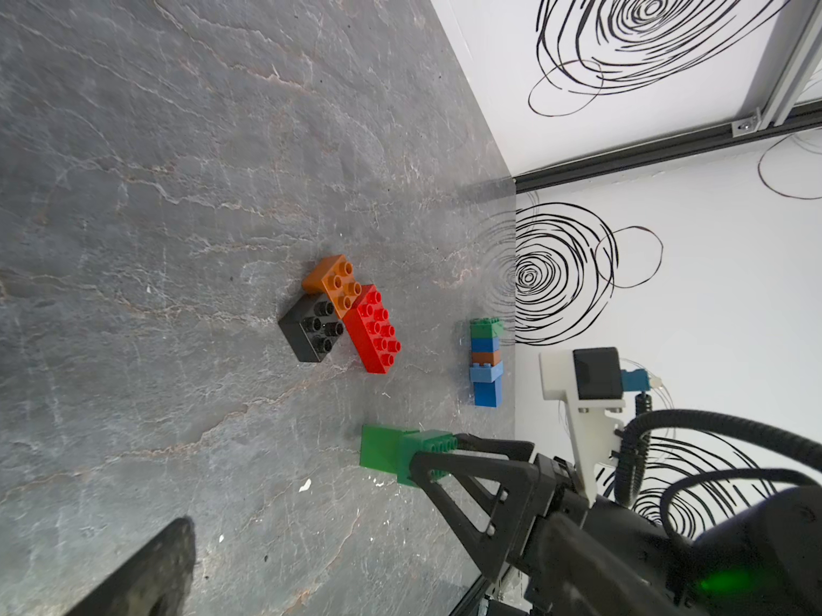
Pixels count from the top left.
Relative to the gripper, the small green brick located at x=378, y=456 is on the right.
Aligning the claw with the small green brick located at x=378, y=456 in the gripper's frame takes 1.0 cm to the right and 13.0 cm down.
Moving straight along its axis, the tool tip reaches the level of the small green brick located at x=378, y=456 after 15.3 cm.
